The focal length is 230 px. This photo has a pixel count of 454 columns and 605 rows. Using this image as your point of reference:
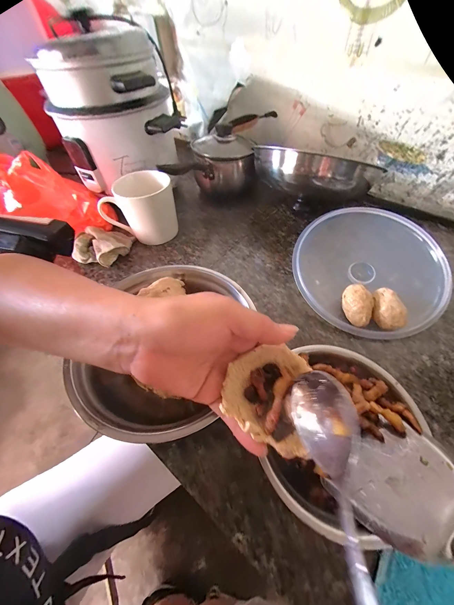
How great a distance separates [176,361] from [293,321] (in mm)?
216

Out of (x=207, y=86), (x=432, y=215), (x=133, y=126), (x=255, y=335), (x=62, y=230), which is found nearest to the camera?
(x=255, y=335)

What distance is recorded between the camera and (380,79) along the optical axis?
1.224 ft

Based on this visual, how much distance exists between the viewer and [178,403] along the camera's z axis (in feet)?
0.872

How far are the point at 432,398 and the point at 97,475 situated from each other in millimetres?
474

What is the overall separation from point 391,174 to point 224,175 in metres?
0.333

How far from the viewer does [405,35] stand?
13.12 inches

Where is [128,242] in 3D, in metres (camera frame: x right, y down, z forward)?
(-0.187, -0.114, 0.433)

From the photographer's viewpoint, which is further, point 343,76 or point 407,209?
point 407,209

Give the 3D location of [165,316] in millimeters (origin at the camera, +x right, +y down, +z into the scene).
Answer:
(-38, 9, 143)

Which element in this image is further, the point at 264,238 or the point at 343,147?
the point at 343,147

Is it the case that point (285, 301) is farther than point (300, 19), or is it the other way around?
point (300, 19)

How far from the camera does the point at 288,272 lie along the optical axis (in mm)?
382

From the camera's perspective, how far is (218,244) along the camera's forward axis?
0.428m

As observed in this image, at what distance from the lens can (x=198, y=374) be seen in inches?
6.69

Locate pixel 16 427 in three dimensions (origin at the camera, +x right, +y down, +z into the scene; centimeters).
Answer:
(-74.1, 43.8, 80.3)

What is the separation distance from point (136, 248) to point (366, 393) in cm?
41.9

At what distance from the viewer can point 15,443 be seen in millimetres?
721

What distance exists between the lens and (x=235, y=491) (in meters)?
0.214

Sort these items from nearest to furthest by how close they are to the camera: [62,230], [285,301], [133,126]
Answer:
[62,230], [285,301], [133,126]

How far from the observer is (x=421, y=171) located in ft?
1.393

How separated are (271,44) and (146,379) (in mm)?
607
